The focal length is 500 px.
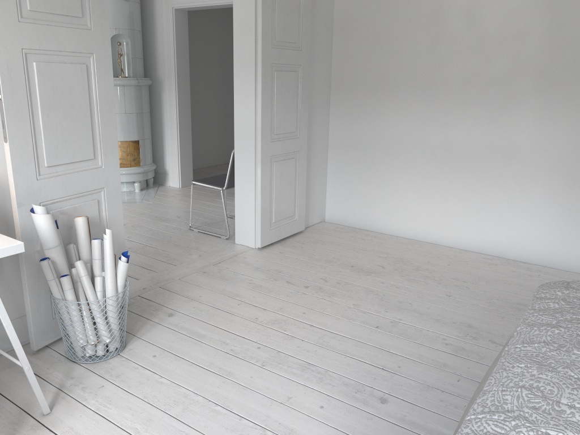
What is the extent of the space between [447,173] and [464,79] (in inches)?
30.4

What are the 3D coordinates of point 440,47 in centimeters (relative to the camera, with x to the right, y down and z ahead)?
(123, -137, 410)

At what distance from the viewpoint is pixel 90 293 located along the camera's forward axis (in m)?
2.51

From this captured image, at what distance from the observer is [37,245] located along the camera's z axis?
248 cm

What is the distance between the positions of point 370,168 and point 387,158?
20 cm

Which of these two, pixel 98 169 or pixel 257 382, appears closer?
pixel 257 382

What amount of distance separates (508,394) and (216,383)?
141 centimetres

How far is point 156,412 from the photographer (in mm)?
2139

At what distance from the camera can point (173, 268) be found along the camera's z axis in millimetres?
3729

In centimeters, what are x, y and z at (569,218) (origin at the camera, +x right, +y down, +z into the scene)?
(213, 2, 382)

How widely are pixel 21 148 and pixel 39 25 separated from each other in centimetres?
58

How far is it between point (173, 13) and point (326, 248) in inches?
138

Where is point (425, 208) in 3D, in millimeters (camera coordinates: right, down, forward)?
(1205, -67, 4461)

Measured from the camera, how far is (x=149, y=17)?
608 cm

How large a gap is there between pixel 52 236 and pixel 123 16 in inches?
159

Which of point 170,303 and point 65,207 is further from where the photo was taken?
point 170,303

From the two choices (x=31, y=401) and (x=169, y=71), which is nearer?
(x=31, y=401)

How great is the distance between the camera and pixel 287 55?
158 inches

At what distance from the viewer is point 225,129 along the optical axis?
8.11 meters

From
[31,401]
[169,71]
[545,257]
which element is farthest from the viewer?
[169,71]

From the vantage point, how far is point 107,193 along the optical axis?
9.32 ft

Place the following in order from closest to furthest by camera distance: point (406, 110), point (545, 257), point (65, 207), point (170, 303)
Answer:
point (65, 207), point (170, 303), point (545, 257), point (406, 110)

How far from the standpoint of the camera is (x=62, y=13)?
243 centimetres
